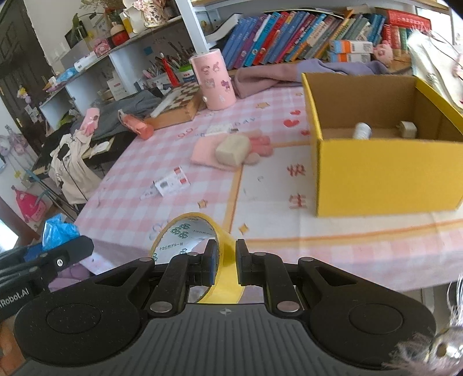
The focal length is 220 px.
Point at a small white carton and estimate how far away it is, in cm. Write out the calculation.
Location: (172, 182)
Endpoints: (158, 191), (185, 174)
Apparent span = sqrt((185 - 158)^2 + (191 - 174)^2) = 32 px
Real span ≈ 5.6 cm
Depth = focal length * real span / apparent span = 220 * 5.6 / 32 = 38.5 cm
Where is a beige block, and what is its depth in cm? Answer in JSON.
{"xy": [233, 149], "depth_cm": 34.8}
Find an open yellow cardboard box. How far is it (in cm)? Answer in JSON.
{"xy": [385, 176], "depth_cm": 17.9}
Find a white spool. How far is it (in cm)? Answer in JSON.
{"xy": [362, 131], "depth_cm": 29.1}
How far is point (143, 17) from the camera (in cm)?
48.2
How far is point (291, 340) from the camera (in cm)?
4.3
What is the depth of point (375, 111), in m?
0.310
